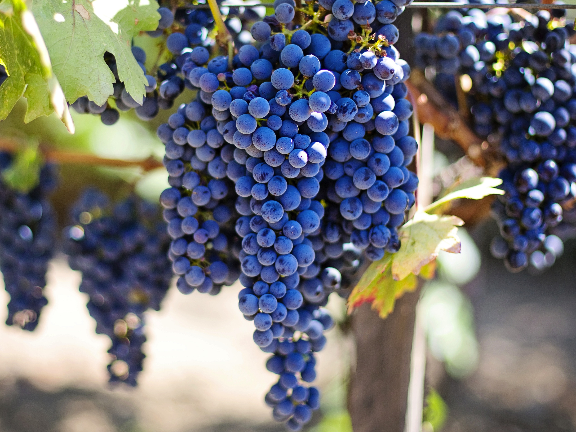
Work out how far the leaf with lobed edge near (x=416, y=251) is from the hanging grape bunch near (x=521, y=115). 135mm
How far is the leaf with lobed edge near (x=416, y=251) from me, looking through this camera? 343mm
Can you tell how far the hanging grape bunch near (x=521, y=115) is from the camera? 409mm
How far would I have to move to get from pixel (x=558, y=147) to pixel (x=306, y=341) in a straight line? 206mm
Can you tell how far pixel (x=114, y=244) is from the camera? 532mm
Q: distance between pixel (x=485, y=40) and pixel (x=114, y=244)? 330mm
